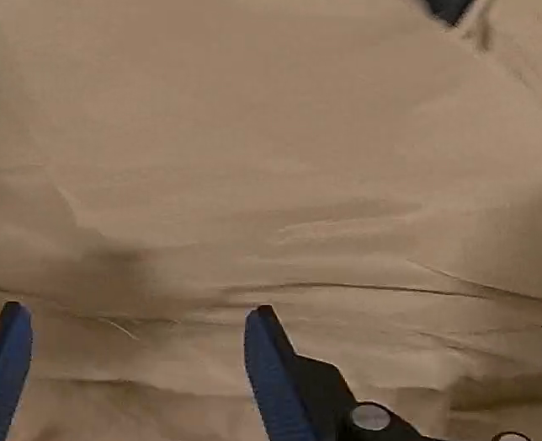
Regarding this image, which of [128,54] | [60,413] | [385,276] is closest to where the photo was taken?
[60,413]

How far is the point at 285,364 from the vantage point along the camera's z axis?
0.098 meters

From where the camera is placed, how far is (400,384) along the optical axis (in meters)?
0.233

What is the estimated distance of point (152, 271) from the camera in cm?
19.3

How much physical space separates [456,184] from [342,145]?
2.77 inches

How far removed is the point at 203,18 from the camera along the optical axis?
0.215 m

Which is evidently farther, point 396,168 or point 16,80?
point 396,168

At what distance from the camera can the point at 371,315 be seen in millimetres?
230

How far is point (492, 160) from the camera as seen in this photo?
0.270 metres

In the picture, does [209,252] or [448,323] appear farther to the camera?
[448,323]

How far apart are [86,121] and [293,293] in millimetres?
110

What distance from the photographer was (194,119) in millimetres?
209

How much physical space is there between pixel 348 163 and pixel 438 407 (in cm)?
12.7

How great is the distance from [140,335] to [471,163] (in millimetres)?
190

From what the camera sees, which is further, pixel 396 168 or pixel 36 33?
pixel 396 168

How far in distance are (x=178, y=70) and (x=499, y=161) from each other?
0.603ft

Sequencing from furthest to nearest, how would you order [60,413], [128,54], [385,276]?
[385,276] > [128,54] > [60,413]

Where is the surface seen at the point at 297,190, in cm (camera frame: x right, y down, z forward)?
(1.2, -1.3, 22.4)

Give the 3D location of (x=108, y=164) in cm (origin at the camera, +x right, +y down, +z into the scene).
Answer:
(-6.2, -2.2, 19.1)

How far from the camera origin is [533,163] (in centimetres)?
28.2

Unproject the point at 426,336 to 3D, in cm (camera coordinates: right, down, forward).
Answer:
(7.7, 5.5, 24.0)

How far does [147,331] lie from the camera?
0.618ft

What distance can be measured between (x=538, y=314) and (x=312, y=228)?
0.152 meters
